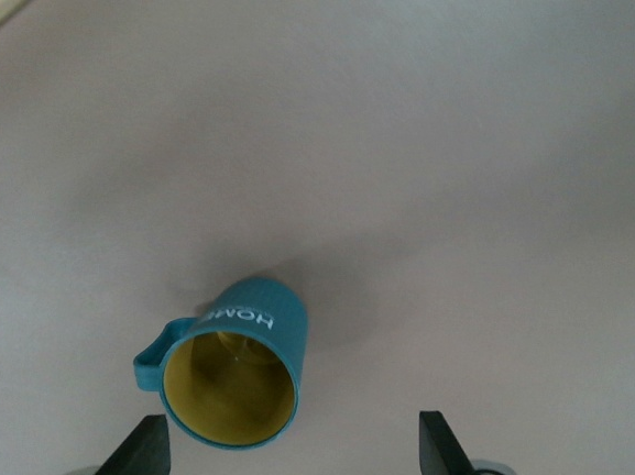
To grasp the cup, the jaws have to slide left.
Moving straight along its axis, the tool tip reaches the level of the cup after 14.9 cm.
